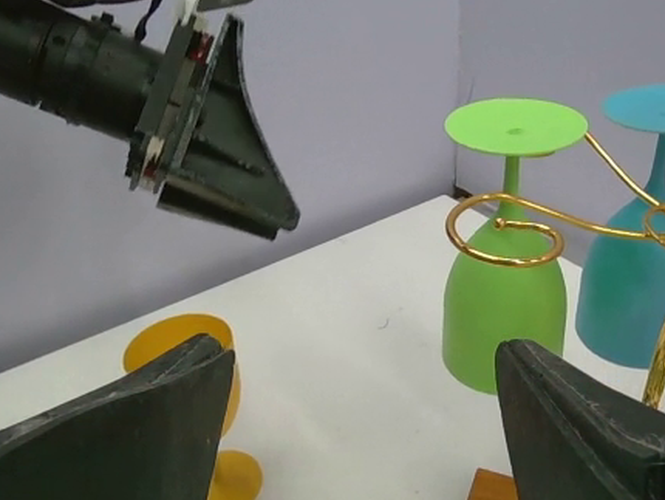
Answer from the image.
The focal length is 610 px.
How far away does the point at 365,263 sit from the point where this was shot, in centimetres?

About 84.5cm.

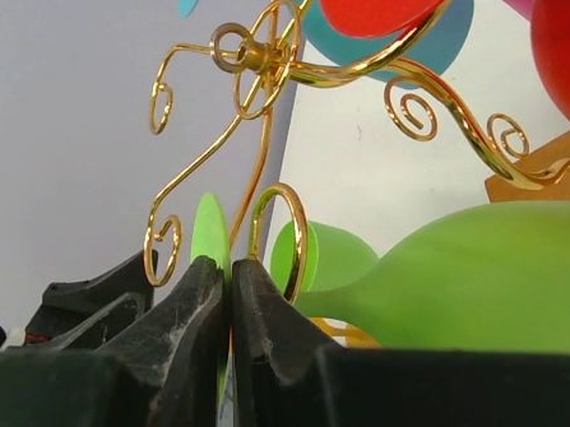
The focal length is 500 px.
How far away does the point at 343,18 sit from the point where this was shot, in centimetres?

About 13.2cm.

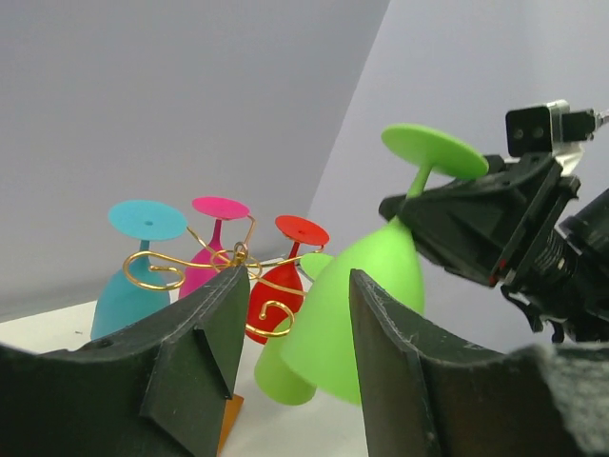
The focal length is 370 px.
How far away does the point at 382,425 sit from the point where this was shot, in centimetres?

About 8.5cm.

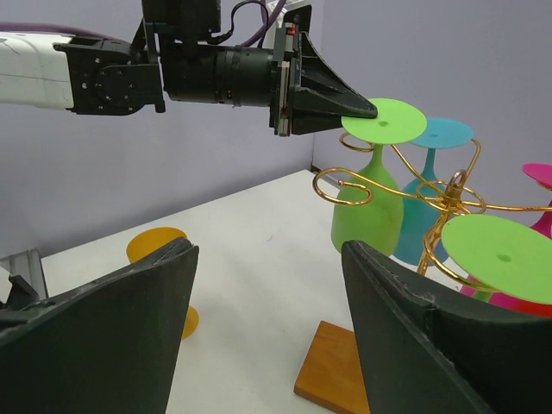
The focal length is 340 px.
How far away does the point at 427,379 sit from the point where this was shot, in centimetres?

About 7.3cm.

